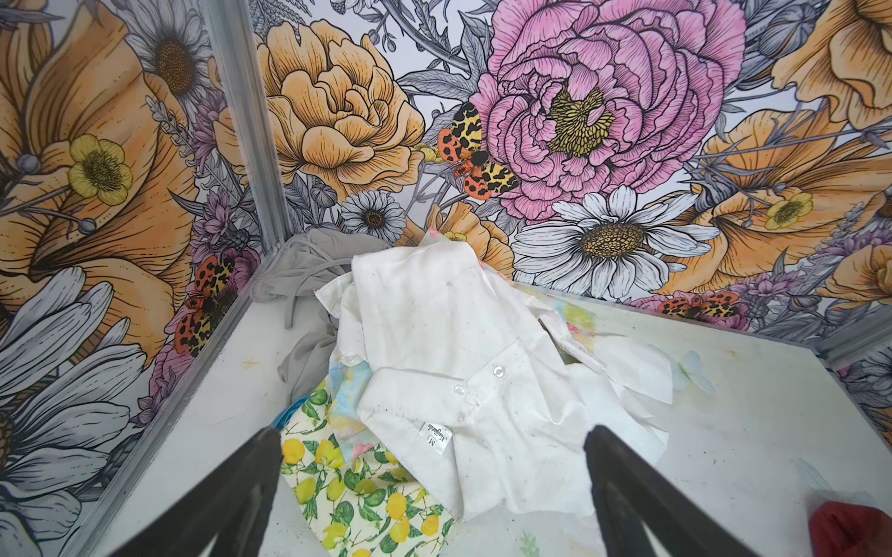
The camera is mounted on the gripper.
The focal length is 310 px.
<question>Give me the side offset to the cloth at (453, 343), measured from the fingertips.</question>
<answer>Right by 2.6 cm.</answer>
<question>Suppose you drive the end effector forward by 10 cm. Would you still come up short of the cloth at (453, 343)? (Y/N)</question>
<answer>Y.</answer>
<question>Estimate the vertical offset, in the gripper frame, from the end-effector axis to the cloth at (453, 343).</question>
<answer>Down by 15.7 cm.</answer>
